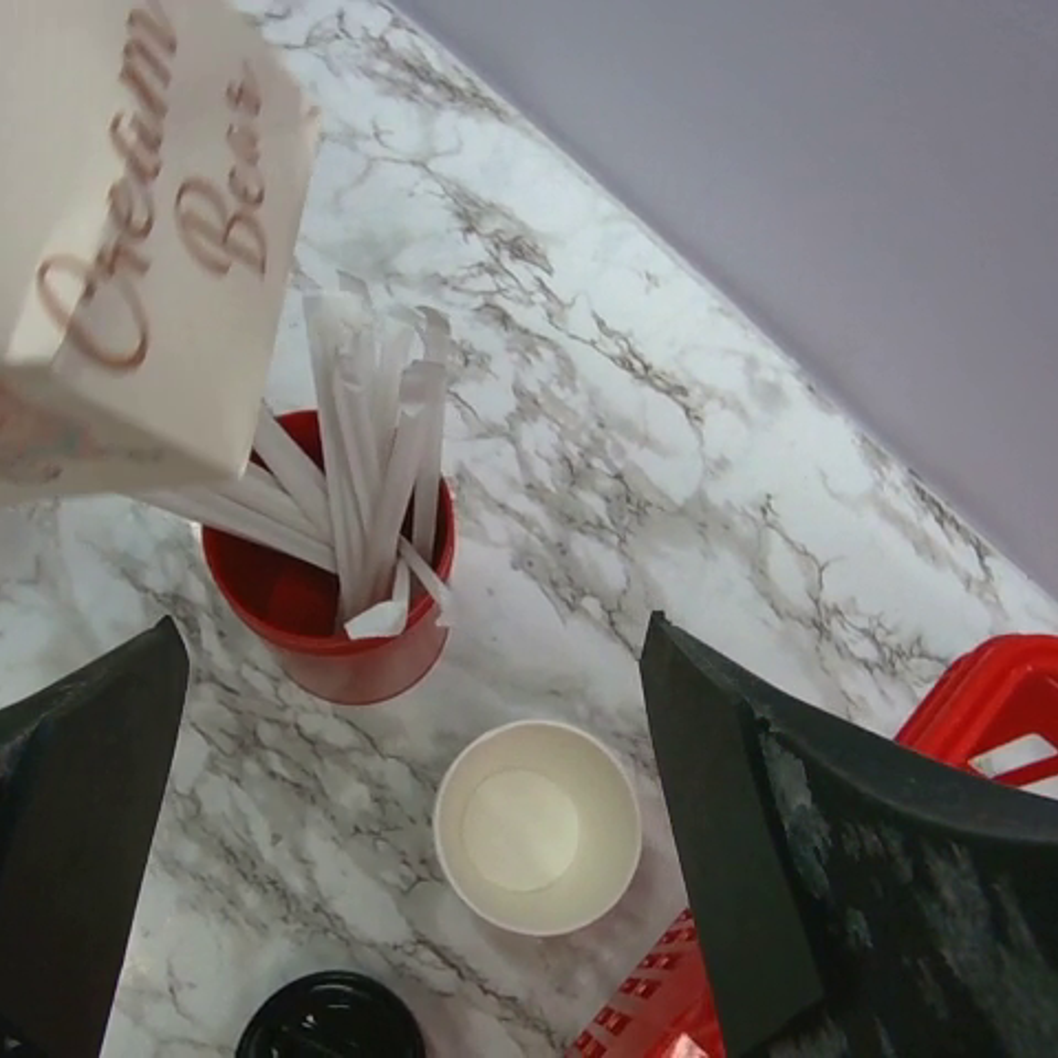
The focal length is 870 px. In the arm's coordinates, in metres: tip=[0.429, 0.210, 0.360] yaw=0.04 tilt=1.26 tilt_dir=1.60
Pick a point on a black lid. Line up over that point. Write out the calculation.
Black lid: pixel (336, 1012)
Where the gripper would land: (426, 811)
Offset right in the picture ≈ -0.042 m
Offset up in the picture ≈ -0.092 m
Picture right, in the arm's axes = (cos(yaw), sin(yaw)) = (cos(0.04), sin(0.04)) = (0.999, 0.040)
Picture up, in the arm's axes = (-sin(yaw), cos(yaw)) = (-0.040, 0.999)
Move = offset right * picture right + offset up * picture up = -0.042 * (0.999, 0.040) + (-0.092) * (-0.040, 0.999) = (-0.038, -0.094) m
Goal = tip + move = (0.429, 0.210) + (-0.038, -0.094) = (0.391, 0.116) m
Length of the move = sqrt((-0.038)^2 + (-0.094)^2) = 0.101 m
Lined up to begin with (within 0.02 m)? 0.101 >= 0.02, so no
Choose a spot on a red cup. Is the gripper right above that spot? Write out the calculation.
Red cup: pixel (276, 594)
Where the gripper would land: (426, 811)
Offset right in the picture ≈ -0.078 m
Offset up in the picture ≈ 0.106 m
Picture right, in the arm's axes = (cos(yaw), sin(yaw)) = (cos(0.04), sin(0.04)) = (0.999, 0.040)
Picture up, in the arm's axes = (-sin(yaw), cos(yaw)) = (-0.040, 0.999)
Move = offset right * picture right + offset up * picture up = -0.078 * (0.999, 0.040) + 0.106 * (-0.040, 0.999) = (-0.082, 0.103) m
Goal = tip + move = (0.429, 0.210) + (-0.082, 0.103) = (0.347, 0.313) m
Length of the move = sqrt((-0.082)^2 + 0.103^2) = 0.132 m
Lined up (within 0.02 m)? 0.132 >= 0.02, so no
